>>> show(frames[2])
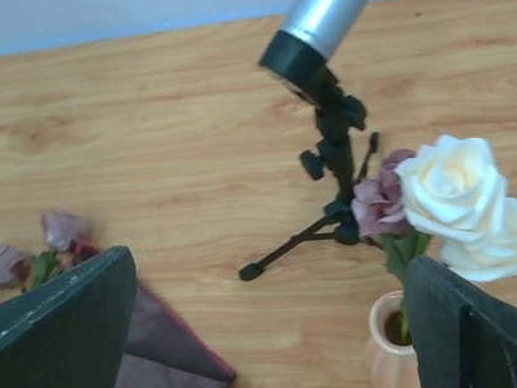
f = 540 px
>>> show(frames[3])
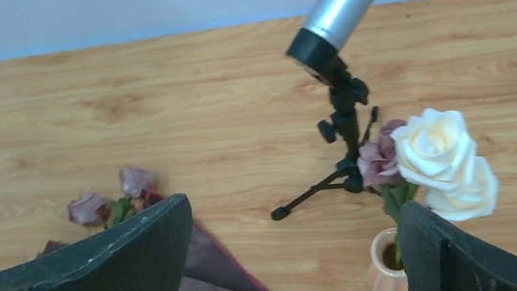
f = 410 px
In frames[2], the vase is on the right.
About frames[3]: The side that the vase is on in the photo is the right.
